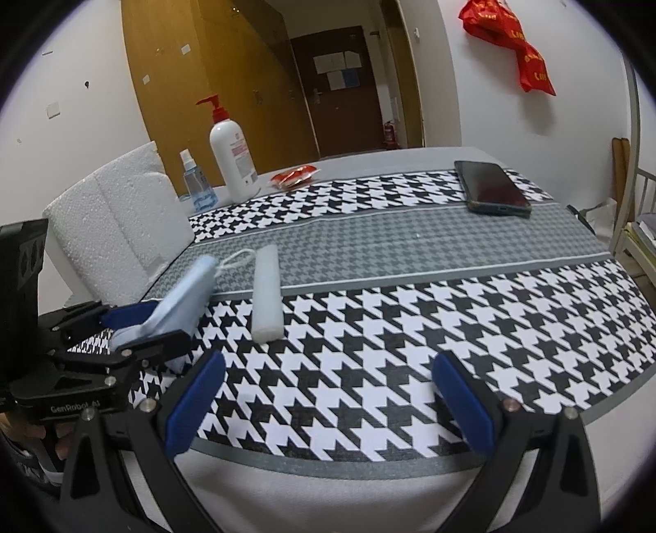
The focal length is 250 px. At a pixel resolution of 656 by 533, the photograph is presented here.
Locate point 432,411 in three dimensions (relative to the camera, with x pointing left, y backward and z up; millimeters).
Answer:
(-51, -103, -65)

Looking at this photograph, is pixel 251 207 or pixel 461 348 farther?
pixel 251 207

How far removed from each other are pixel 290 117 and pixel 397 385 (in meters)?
2.977

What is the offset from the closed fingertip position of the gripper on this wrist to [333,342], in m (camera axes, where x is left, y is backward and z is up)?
(-0.002, -0.021, -0.002)

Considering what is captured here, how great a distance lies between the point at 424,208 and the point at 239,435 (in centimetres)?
26.5

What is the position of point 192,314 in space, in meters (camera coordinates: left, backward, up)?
(0.099, -0.164, -0.026)

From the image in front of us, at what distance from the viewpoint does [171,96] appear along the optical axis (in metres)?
1.010

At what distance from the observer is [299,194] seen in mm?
361

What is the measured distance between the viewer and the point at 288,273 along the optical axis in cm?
21.4

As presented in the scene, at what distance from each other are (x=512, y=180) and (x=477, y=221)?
0.546ft

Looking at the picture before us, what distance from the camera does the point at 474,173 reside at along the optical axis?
27.9cm

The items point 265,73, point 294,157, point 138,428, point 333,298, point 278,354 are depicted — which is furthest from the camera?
point 294,157

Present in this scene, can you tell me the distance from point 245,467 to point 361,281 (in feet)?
0.484

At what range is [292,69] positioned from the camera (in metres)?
2.488

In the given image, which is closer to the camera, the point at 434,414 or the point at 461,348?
the point at 434,414

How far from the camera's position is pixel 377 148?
344.0 cm

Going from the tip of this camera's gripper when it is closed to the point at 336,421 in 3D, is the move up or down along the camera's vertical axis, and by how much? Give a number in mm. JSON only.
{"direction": "down", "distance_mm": 35}

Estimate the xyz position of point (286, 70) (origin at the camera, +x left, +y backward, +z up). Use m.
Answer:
(0.516, -2.244, 2.539)

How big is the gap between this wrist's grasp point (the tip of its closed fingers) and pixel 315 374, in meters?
0.021

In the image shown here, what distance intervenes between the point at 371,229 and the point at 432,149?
1.110 ft

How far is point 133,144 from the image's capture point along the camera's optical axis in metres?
1.057

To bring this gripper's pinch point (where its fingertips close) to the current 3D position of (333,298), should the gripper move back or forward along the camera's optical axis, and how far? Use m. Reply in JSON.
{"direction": "forward", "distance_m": 0.051}

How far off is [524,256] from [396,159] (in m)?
0.317

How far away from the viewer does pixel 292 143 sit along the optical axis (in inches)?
94.69

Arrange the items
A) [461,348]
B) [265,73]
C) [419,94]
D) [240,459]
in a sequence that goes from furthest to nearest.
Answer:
1. [265,73]
2. [419,94]
3. [461,348]
4. [240,459]

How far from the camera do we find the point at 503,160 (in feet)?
3.291

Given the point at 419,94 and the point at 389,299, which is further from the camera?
the point at 419,94
